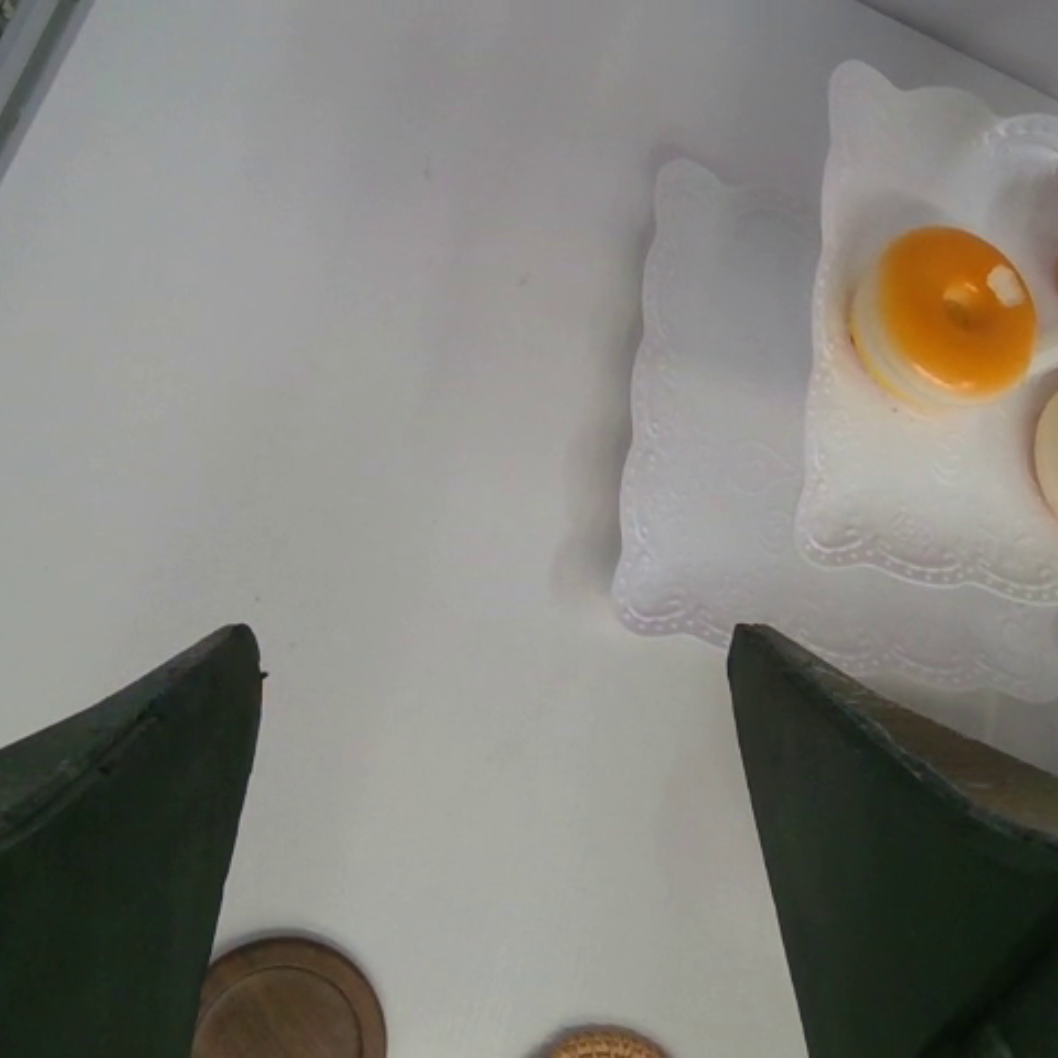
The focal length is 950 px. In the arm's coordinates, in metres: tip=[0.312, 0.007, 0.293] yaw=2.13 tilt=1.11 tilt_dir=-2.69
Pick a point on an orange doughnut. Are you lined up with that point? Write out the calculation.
Orange doughnut: pixel (944, 318)
Spot straight below the gripper: (358, 707)
Offset right in the picture ≈ 0.188 m
Offset up in the picture ≈ 0.129 m
Picture right, in the arm's axes = (cos(yaw), sin(yaw)) = (cos(2.13), sin(2.13)) = (-0.531, 0.848)
Picture up, in the arm's axes = (-sin(yaw), cos(yaw)) = (-0.848, -0.531)
Move = offset right × picture right + offset up × picture up = 0.188 × (-0.531, 0.848) + 0.129 × (-0.848, -0.531) = (-0.209, 0.091) m
Goal = tip + move = (0.312, 0.007) + (-0.209, 0.091) = (0.103, 0.098) m
Distance to move = √((-0.209)² + 0.091²) = 0.228 m
Lined up (within 0.02 m)? 0.228 ≥ 0.02, so no
